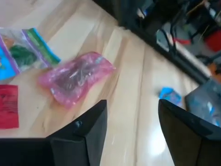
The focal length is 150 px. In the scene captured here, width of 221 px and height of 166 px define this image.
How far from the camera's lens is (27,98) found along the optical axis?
17.9 centimetres

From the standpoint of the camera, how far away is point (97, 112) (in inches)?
3.22

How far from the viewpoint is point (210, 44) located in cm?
334.4

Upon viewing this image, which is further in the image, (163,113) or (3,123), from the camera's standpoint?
(3,123)

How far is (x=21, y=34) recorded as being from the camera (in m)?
0.212

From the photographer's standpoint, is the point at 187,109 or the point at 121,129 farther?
the point at 187,109

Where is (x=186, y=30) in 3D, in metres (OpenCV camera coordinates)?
(1.823, -1.269, 3.443)

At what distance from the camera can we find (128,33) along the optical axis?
39.8 centimetres

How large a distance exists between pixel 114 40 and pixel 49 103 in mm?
212

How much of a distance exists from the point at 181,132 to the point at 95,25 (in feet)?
0.998

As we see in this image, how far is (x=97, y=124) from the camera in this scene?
7.1 cm

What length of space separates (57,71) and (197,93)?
1.056ft

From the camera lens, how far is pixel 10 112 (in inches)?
6.22

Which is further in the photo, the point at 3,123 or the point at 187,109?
the point at 187,109

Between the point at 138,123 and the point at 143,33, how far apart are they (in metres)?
0.257

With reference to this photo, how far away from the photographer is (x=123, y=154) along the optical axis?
0.209m

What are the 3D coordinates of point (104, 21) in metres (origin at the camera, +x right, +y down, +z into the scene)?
(-0.014, -0.146, 0.356)
